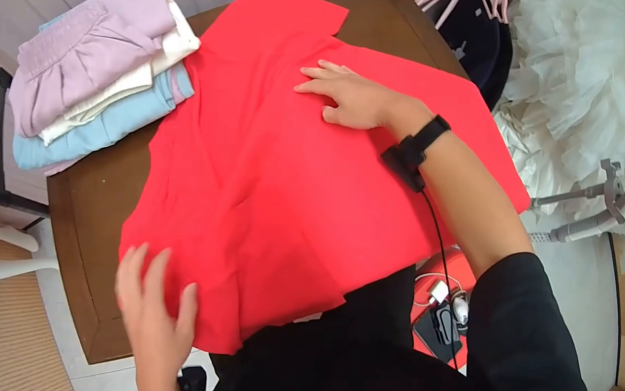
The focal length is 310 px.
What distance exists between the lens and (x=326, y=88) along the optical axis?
38.3 cm

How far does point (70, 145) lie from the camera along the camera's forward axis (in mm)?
341

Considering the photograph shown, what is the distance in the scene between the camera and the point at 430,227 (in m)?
0.41

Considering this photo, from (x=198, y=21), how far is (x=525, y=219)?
152.5 cm

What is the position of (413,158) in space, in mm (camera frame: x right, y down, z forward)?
(116, -43, 335)

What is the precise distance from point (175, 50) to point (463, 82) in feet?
1.52

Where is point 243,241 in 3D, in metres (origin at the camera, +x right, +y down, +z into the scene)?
(-0.085, 0.057, 0.369)

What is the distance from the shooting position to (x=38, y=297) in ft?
3.11

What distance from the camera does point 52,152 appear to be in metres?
0.33

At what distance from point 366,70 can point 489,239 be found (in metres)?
0.31

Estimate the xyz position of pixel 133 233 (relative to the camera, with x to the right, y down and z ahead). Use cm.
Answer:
(-24.3, 4.9, 36.2)

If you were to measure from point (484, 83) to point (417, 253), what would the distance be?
0.47 m

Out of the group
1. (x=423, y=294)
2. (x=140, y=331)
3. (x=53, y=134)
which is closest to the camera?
(x=140, y=331)

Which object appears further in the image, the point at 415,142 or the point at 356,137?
the point at 356,137

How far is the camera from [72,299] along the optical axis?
13.39 inches

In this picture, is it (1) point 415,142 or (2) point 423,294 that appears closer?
(1) point 415,142

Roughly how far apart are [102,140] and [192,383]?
13.97 inches

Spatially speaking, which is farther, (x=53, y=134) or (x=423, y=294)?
(x=423, y=294)

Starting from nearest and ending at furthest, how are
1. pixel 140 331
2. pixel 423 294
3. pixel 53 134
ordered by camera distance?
pixel 140 331 → pixel 53 134 → pixel 423 294

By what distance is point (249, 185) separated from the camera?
0.39m

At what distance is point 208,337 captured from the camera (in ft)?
1.07

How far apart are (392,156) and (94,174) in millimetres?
437

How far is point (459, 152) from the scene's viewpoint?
302 millimetres
